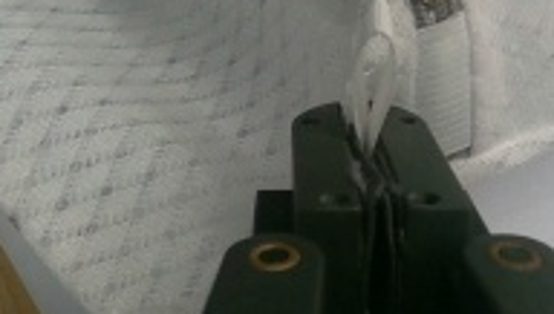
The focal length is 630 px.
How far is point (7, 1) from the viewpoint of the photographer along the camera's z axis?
0.439 ft

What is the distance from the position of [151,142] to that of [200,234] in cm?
2.1

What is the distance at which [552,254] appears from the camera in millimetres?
70

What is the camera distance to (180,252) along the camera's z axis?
114mm

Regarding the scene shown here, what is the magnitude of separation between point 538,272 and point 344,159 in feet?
0.102

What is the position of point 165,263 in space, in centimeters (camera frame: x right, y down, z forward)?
(-1.9, 1.9, 11.1)

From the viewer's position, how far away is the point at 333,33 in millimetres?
145

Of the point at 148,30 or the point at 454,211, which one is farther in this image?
the point at 148,30

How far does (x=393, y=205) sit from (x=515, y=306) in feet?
0.072

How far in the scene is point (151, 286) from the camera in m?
0.108

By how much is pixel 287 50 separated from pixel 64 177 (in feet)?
0.191

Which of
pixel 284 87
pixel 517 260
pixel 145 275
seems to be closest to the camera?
pixel 517 260

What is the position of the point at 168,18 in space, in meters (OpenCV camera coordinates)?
(-0.025, -0.033, 0.147)

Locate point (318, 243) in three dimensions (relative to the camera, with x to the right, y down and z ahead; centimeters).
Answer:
(0.5, 1.1, 7.8)

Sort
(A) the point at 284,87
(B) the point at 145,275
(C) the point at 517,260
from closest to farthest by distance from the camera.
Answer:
(C) the point at 517,260, (B) the point at 145,275, (A) the point at 284,87

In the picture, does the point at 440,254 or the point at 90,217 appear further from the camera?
the point at 90,217

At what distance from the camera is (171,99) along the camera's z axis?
0.437ft

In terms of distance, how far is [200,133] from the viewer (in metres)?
0.130

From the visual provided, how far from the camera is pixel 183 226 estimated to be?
0.382ft

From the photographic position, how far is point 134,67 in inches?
5.30

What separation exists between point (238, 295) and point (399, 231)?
2.3 centimetres

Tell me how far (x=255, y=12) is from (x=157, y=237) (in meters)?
0.063

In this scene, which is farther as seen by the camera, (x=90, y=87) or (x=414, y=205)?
(x=90, y=87)
